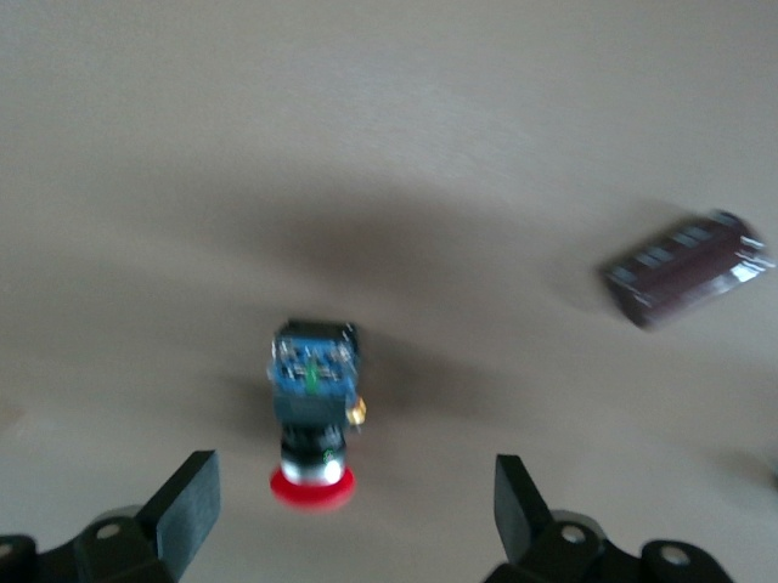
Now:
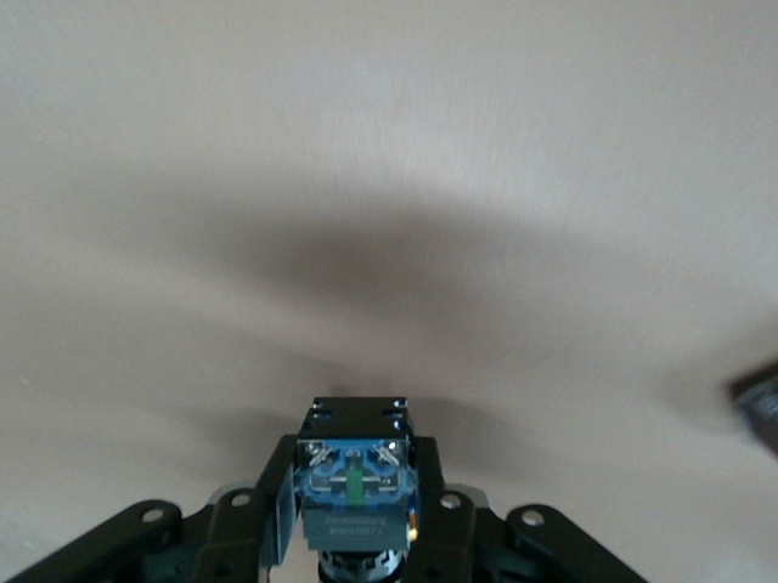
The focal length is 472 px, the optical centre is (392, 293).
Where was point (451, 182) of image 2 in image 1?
[359, 94]
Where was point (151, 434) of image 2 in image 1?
[115, 328]
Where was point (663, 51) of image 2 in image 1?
out of view
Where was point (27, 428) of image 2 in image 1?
[6, 326]
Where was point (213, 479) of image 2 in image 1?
[171, 365]
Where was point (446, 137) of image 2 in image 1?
[353, 54]
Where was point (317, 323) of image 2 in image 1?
[252, 223]
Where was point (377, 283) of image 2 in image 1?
[301, 186]
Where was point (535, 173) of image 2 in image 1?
[430, 83]
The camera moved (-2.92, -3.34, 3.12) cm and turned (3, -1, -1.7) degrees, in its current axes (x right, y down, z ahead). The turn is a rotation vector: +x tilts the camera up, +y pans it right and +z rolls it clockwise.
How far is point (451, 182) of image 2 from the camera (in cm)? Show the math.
Match in image 1: (359, 94)
Lens distortion: small
Corrected for the turn = (359, 94) rotated by (-3, 1, 1.7) degrees = (373, 122)
Parallax in x = 373 − 451 = -78 px
Pixels from centre = 373 − 392 = -19 px
Depth = (focal length × move right − pixels from centre × move ahead) / parallax = (472 × (-2.92) − (-19) × 3.12) / (-78) = (-1378.24 − (-59.28)) / (-78) = -1318.96 / (-78) = 16.9 cm
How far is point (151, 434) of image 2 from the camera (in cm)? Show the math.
Match in image 1: (115, 328)
Lens distortion: small
Corrected for the turn = (115, 328) rotated by (-3, 1, 1.7) degrees = (123, 344)
Parallax in y = 344 − 434 = -90 px
Pixels from centre = 344 − 293 = 51 px
Depth = (focal length × move down − pixels from centre × move ahead) / parallax = (472 × (-3.34) − 51 × 3.12) / (-90) = (-1576.48 − 159.12) / (-90) = -1735.6 / (-90) = 19.3 cm
